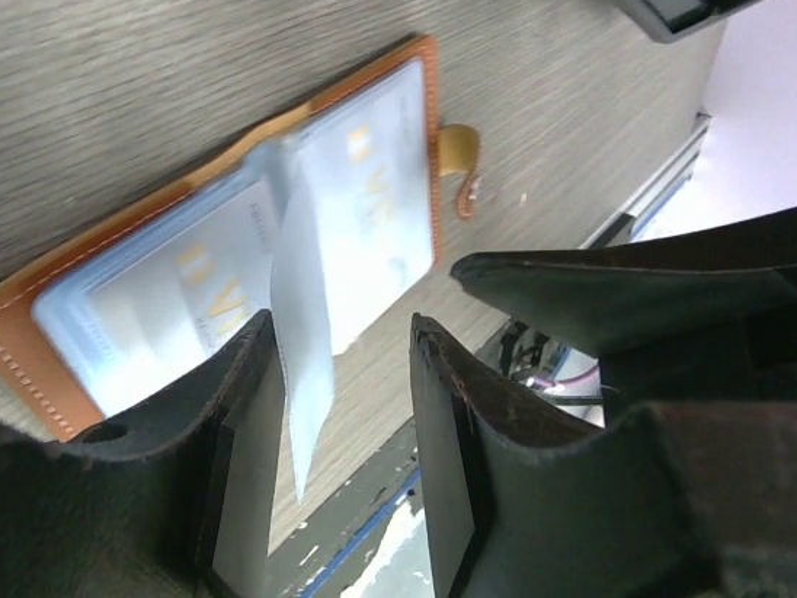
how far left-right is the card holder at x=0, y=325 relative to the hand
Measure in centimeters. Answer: Should be 7.5 centimeters to the left.
